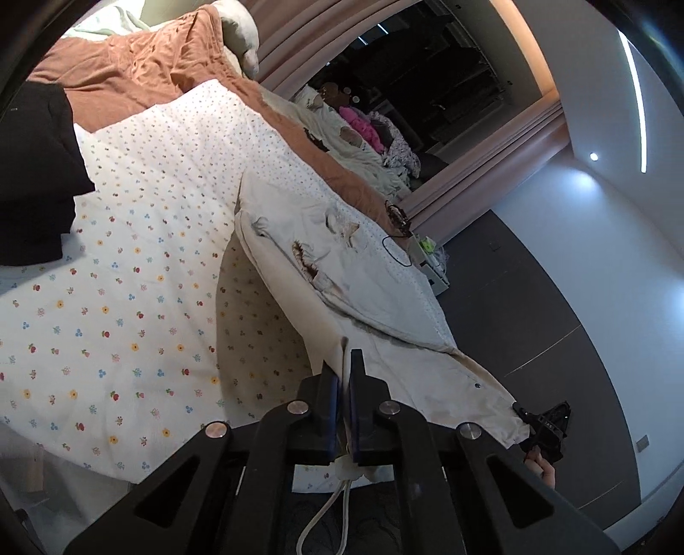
What's the z-distance of the spot at pixel (310, 480) from the camera?
Answer:
Approx. 0.223 m
What's the z-distance of the spot at pixel (169, 439) from the camera?
Answer:
Approx. 0.153 m
What's the z-distance of the spot at pixel (446, 269) from the camera?
Answer:
Approx. 2.017 m
What's the z-distance of the spot at pixel (348, 178) from the camera?
Answer:
Approx. 0.937 m
What's the z-distance of the spot at pixel (230, 347) from the camera?
Answer:
Approx. 0.263 m
